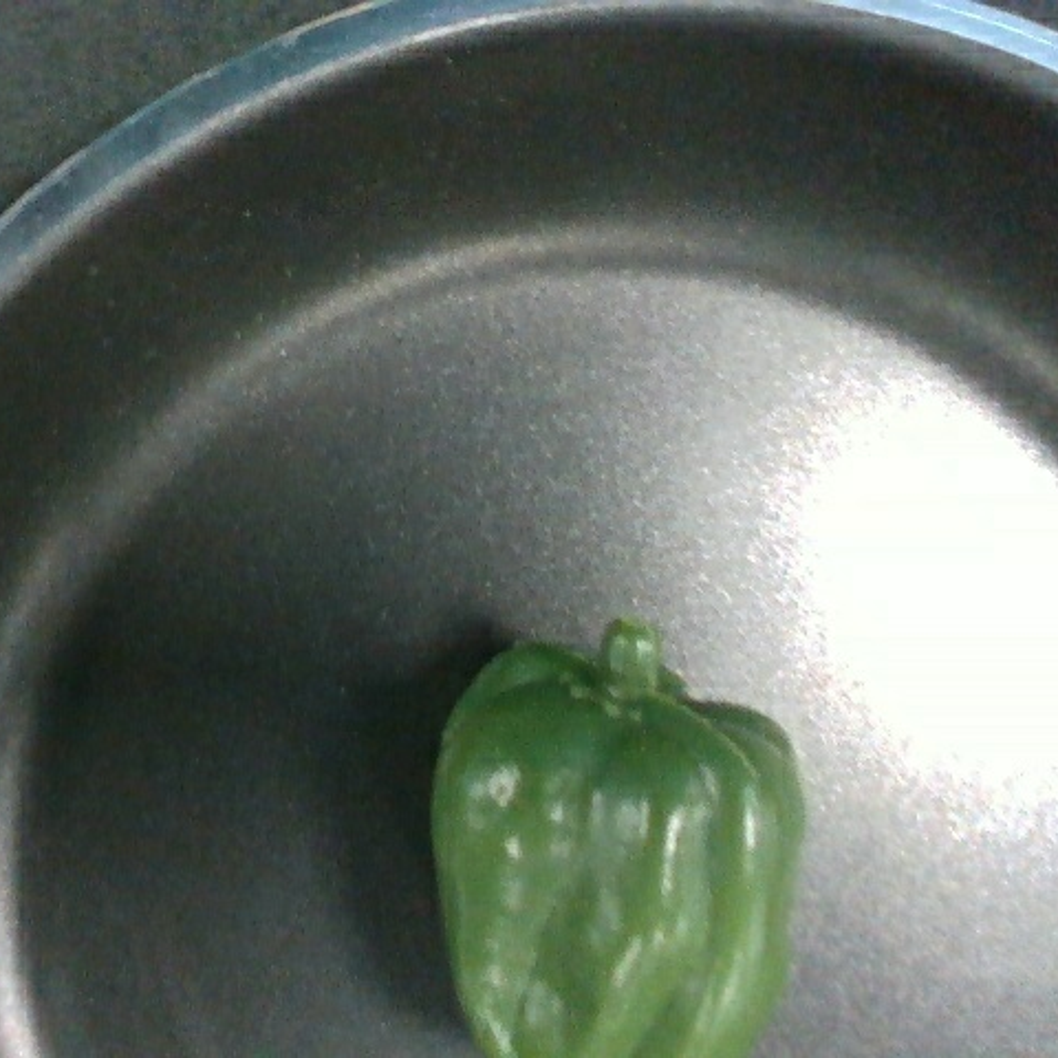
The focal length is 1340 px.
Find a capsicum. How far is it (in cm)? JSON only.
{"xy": [620, 816], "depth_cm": 15.5}
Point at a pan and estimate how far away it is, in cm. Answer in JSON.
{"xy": [474, 325], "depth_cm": 19.7}
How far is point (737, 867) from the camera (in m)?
0.156
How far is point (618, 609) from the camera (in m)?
0.198
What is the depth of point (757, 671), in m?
0.197
